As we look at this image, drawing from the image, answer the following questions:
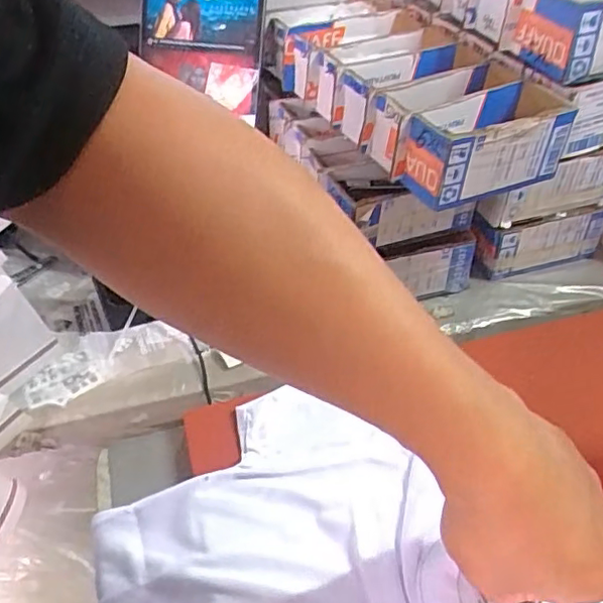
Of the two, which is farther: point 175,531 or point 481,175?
point 481,175

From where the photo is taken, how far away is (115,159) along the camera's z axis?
0.663 ft

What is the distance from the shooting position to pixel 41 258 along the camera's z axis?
0.796 metres

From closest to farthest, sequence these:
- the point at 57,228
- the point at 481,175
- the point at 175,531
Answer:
the point at 57,228, the point at 175,531, the point at 481,175

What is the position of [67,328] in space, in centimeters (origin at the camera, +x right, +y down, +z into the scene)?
(-27.1, 3.1, 69.5)

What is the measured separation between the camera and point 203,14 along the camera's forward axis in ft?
2.443

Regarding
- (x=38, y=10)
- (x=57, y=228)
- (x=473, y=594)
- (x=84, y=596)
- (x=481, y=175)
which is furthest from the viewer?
(x=84, y=596)

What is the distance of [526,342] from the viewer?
1.648ft

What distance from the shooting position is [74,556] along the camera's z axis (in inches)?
25.10

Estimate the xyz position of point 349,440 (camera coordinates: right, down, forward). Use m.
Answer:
(0.033, 0.095, 0.412)

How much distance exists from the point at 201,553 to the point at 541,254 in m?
0.561

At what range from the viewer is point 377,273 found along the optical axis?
234 mm

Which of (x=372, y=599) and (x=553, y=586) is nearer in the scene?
(x=553, y=586)

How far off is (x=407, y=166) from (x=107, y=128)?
0.423 metres

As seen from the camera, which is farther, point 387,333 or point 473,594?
point 473,594

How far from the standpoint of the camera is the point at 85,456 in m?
0.829

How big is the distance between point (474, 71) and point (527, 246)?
0.712 ft

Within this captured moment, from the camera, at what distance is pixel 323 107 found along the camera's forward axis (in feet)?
2.373

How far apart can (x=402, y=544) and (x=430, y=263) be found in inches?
15.29

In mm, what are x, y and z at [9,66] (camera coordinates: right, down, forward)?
(-89, -72, 183)

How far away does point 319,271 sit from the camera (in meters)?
0.218

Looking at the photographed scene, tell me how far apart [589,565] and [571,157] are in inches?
20.70

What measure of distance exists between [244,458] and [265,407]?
0.043 m
